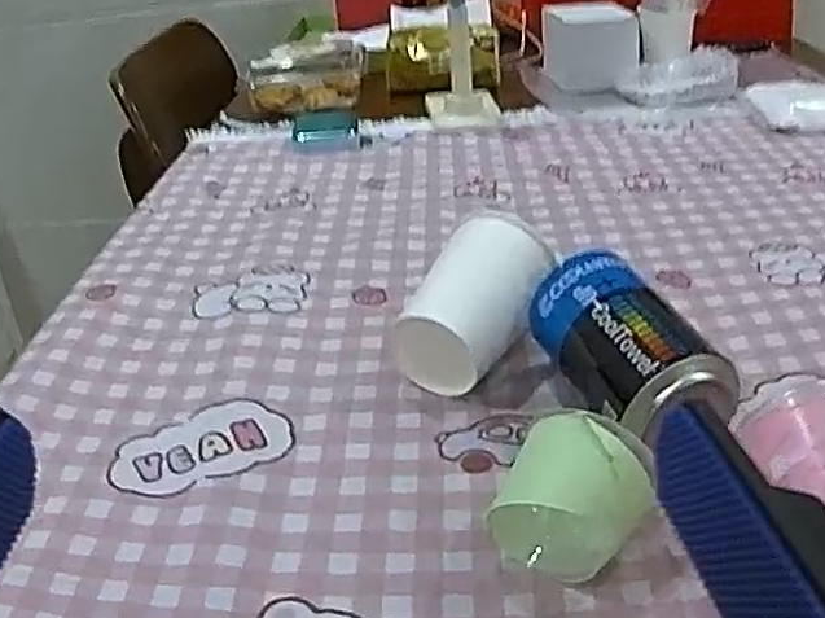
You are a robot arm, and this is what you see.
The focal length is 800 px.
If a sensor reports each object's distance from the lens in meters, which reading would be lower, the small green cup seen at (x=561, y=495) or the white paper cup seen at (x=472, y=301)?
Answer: the small green cup
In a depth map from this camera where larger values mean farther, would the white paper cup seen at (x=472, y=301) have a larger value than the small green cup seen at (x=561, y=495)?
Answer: yes
